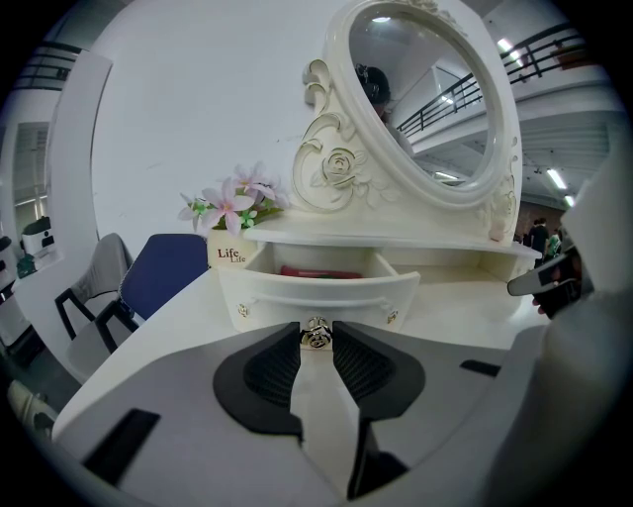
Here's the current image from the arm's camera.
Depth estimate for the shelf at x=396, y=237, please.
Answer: 16.2 cm.
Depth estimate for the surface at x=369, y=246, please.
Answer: 16.0 cm.
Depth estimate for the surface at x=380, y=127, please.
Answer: 20.5 cm.
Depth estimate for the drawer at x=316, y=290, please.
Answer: 10.4 cm.
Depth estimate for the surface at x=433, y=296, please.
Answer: 19.8 cm.
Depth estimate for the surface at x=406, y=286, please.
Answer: 11.2 cm.
